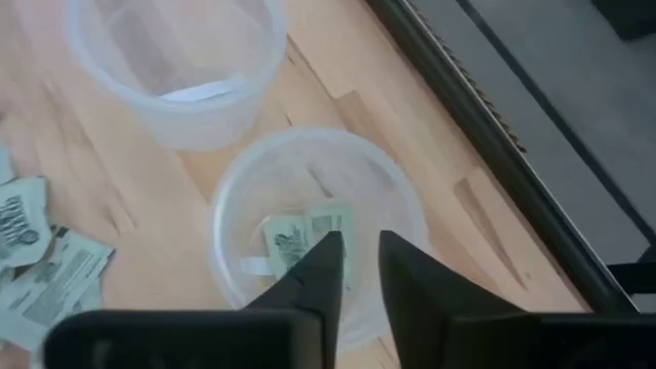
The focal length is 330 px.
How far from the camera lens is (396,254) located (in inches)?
3.47

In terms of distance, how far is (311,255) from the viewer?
0.087 m

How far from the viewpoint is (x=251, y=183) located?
0.171m

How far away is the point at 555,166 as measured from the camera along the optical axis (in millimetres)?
1516

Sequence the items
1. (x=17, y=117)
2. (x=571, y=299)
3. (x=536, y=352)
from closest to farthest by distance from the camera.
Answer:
1. (x=536, y=352)
2. (x=17, y=117)
3. (x=571, y=299)

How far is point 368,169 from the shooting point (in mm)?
188

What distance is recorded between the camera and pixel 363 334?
0.509ft

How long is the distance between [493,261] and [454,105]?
5.71 inches

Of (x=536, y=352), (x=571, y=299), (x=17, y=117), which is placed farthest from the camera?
(x=571, y=299)

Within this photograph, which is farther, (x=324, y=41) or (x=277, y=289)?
(x=324, y=41)

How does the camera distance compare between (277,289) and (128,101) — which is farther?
(128,101)

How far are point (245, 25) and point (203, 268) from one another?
209mm

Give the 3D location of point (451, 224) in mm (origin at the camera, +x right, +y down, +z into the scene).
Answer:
(103, 33, 284)

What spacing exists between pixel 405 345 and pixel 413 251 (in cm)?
2.3

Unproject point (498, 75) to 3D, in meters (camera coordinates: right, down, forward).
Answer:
(0.825, -0.540, 1.627)

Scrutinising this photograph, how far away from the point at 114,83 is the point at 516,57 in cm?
196.0

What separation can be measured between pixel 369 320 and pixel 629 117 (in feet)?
7.462

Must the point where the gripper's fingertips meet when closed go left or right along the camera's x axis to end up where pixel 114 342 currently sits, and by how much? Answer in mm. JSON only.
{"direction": "left", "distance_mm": 35}

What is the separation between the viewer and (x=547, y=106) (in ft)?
5.360

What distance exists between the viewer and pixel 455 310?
0.060 meters

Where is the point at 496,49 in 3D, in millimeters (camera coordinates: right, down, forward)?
(845, -689, 1684)

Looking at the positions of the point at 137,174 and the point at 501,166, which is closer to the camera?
the point at 137,174

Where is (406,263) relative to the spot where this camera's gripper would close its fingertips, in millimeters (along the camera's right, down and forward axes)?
(8, 0, -27)

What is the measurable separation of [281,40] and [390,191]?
10.5 centimetres

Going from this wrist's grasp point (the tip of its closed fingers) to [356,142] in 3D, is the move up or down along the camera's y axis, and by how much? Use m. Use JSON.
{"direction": "up", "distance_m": 0.042}

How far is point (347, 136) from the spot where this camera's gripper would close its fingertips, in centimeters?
8.7

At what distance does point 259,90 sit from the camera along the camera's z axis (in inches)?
7.22
